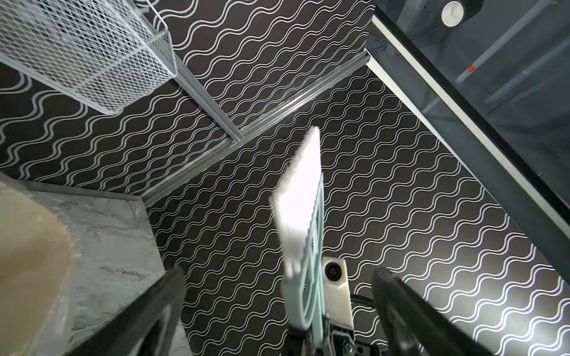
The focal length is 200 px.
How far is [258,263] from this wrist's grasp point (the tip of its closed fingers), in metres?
0.59

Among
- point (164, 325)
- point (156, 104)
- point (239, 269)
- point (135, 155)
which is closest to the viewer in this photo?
point (164, 325)

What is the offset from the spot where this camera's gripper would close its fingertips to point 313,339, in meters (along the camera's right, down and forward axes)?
(0.028, 0.081, 0.070)

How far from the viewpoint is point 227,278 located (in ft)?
2.11

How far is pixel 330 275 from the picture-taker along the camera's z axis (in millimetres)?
260

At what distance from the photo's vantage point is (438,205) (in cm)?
57.0

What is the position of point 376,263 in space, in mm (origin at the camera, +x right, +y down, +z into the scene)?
(274, 256, 567)

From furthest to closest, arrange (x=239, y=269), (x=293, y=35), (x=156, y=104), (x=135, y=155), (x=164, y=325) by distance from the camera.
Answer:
(x=239, y=269) > (x=135, y=155) > (x=293, y=35) > (x=156, y=104) > (x=164, y=325)

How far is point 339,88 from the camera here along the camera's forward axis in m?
0.72

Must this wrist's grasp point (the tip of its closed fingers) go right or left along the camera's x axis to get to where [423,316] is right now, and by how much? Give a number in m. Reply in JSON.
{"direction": "right", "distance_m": 0.047}

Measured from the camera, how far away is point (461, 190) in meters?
0.57

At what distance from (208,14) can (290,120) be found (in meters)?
0.41

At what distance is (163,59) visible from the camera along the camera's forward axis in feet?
0.87

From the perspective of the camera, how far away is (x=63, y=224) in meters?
0.19

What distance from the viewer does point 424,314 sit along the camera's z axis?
0.07 m

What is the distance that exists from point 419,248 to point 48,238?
72.3cm

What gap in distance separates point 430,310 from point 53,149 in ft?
2.10

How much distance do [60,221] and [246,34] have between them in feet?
1.42

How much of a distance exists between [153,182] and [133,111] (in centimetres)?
32.6

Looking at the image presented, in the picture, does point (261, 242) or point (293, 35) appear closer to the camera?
point (293, 35)

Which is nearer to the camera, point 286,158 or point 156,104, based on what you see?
point 156,104

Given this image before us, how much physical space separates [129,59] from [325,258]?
13.34 inches

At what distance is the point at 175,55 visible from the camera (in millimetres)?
378

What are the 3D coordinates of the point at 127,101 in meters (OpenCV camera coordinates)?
(-0.212, -0.086, 0.277)

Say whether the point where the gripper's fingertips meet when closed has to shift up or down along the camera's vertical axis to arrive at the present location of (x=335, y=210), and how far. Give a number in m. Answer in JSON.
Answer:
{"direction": "down", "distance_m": 0.074}

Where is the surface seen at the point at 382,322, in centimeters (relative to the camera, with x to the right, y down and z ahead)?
(4.6, 6.6, 9.1)

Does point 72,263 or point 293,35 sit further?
point 293,35
